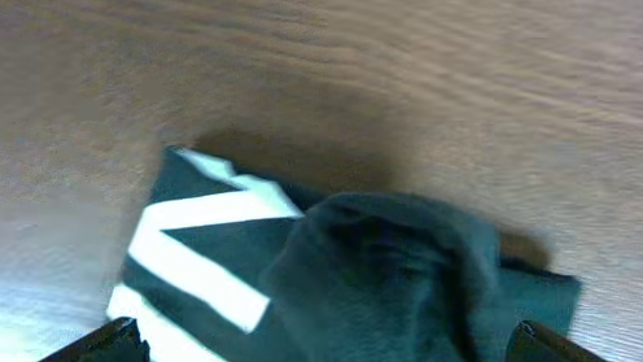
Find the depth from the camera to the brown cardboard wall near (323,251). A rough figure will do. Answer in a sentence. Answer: There isn't a brown cardboard wall in this view.
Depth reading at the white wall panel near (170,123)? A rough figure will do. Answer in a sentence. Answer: I don't see the white wall panel anywhere in the frame.
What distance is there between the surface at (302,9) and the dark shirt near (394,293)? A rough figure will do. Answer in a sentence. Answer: The distance of the surface at (302,9) from the dark shirt near (394,293) is about 15 centimetres.
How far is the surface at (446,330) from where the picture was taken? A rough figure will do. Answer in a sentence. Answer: The surface at (446,330) sits 12 centimetres from the camera.
